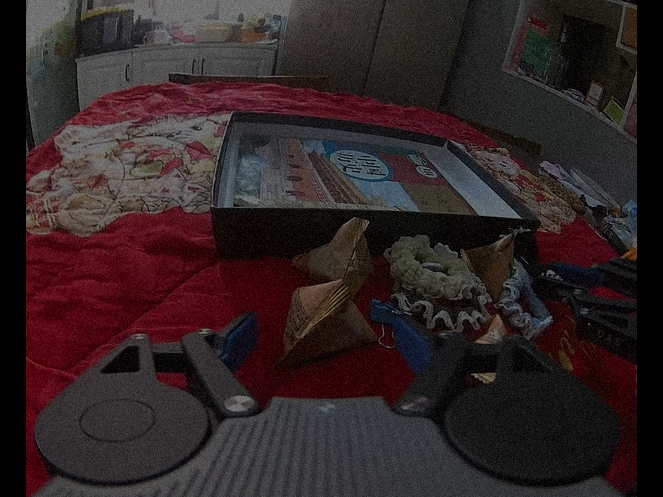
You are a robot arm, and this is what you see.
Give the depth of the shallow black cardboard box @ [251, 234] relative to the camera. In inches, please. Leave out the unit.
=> 7.7
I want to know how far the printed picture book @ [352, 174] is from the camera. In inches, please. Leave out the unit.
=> 12.9
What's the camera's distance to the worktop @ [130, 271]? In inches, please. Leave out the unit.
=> 6.9
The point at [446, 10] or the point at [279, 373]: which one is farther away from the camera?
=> point at [446, 10]
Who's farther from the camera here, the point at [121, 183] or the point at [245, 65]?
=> point at [245, 65]
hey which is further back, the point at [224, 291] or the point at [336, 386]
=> point at [224, 291]
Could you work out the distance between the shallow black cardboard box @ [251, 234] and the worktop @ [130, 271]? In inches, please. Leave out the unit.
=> 3.6
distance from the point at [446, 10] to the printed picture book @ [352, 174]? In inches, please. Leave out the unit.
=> 60.3
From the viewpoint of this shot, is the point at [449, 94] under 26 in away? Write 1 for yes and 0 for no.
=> 0
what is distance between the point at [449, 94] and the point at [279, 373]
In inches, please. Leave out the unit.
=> 70.2
